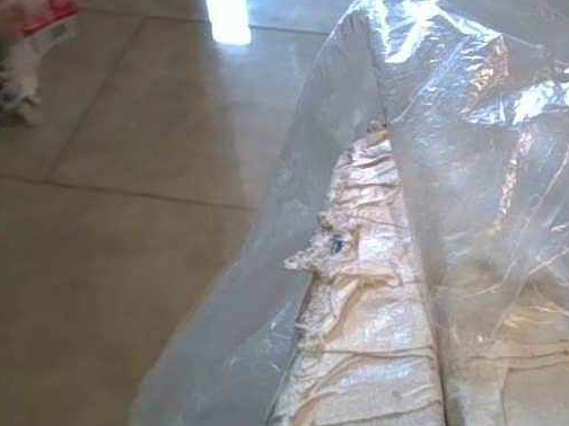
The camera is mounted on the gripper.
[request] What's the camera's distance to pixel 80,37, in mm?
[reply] Roughly 1283 mm.
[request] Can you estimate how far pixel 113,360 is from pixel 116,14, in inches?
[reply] Best guess: 27.6 in.
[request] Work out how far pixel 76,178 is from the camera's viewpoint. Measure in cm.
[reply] Depth: 106.7 cm.
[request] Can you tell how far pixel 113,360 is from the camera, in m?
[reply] It's roughly 0.871 m from the lens.
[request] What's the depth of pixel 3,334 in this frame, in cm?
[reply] Roughly 90.5 cm from the viewpoint.
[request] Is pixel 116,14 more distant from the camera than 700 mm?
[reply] yes
